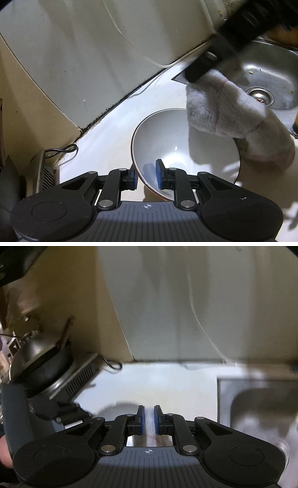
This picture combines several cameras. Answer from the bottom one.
### Who's closer to the camera, the cooker near (80, 378) or the dark pot near (43, 364)? Answer in a sentence.
I'd say the dark pot.

### Depth ordering question: the spot at pixel (233, 284) in front of the spot at pixel (221, 378) relative to the camera? Answer yes or no.
yes

### Is it the spot at pixel (79, 383) or the spot at pixel (78, 439) that's farther from the camera? Answer in a sentence.
The spot at pixel (79, 383) sits farther back.

### Can you tell how far the spot at pixel (252, 331) is from the camera? No need to be exact. Answer in a sentence.
I'd estimate 0.31 meters.

### Find which of the spot at pixel (73, 405) and the spot at pixel (165, 292) lies farther from the camera. Tell me briefly.
The spot at pixel (165, 292).

